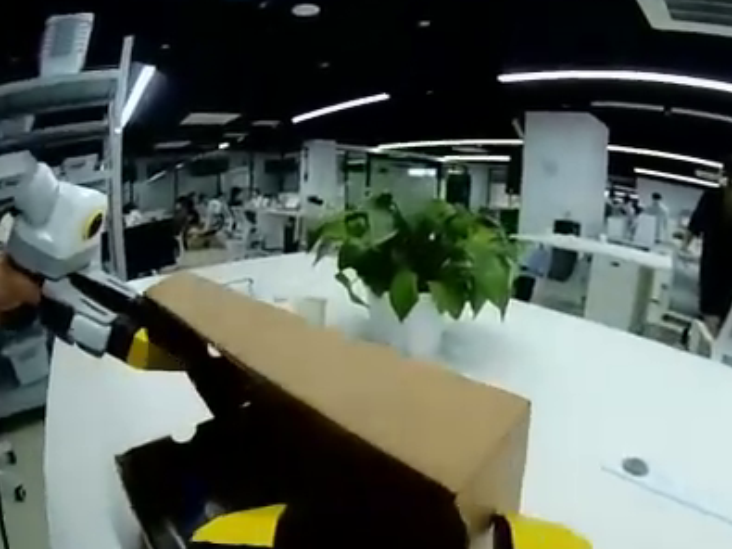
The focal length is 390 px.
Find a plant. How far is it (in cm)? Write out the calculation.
Position in the image: (451, 253)
Edge pixels: (309, 245), (513, 272)
Size in the image = sqrt((513 - 309)**2 + (272 - 245)**2) = 206 px
Actual size ~ 36.1 cm
Depth = focal length * actual size / size in the image = 390 * 36.1 / 206 = 68.3 cm
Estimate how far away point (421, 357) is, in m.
0.734
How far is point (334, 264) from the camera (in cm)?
159.4
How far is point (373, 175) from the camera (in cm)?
587.6
